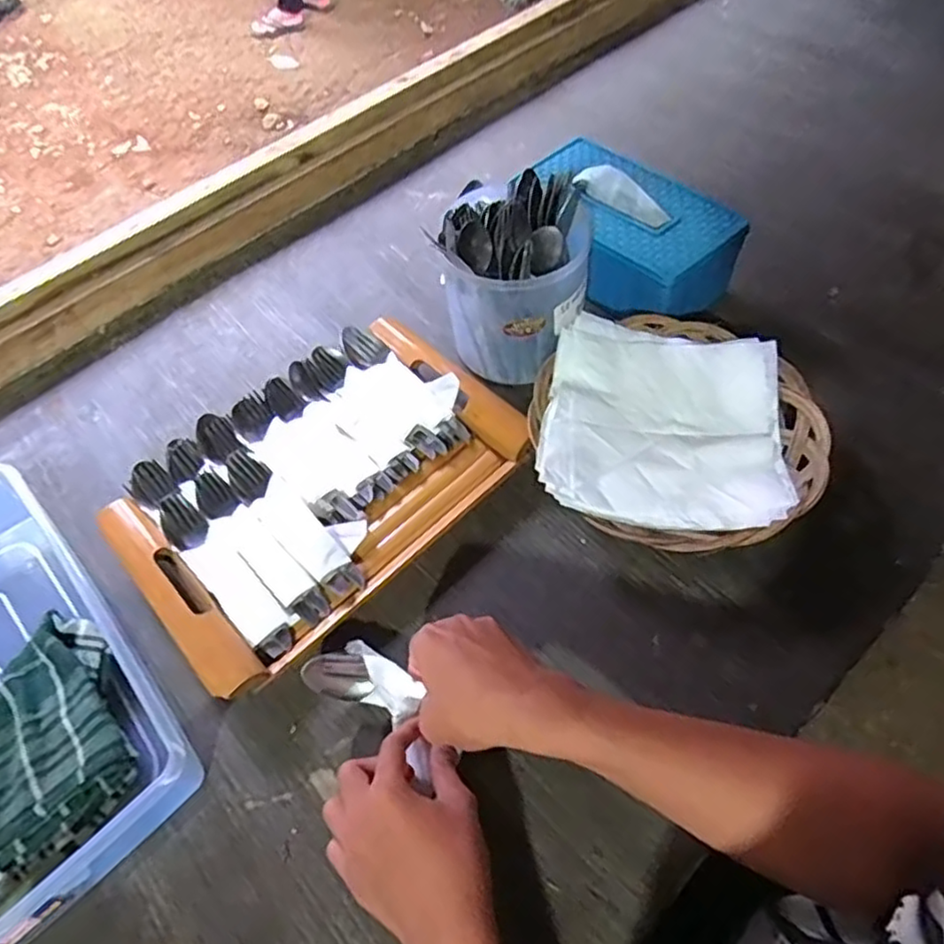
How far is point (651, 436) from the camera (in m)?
0.570
